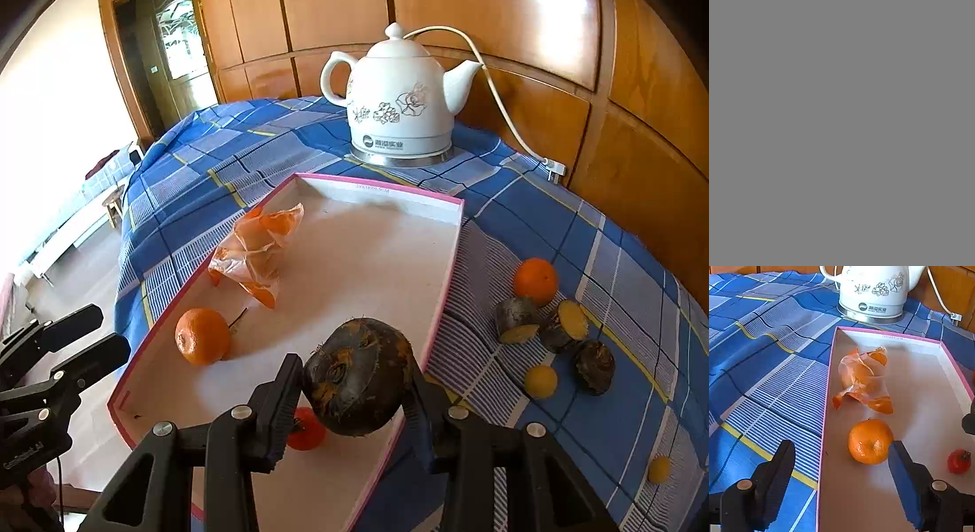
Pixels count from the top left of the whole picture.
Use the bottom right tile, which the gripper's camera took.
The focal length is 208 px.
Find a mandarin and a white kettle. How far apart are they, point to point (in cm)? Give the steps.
Mandarin: pixel (869, 441), depth ≈ 17.0 cm
White kettle: pixel (872, 279), depth ≈ 35.2 cm
Offset in the image plane ≈ 25.6 cm
Depth offset = 35.2 − 17.0 = 18.2 cm
Total distance = √(offset in the image plane² + depth offset²) = √(25.6² + 18.2²) = 31.4 cm
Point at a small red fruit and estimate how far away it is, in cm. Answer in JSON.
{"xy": [959, 460], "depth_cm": 17.0}
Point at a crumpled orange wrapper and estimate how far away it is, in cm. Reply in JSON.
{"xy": [862, 380], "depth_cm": 20.9}
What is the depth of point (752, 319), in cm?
34.9
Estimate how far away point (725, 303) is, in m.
0.453
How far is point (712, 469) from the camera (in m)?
0.172
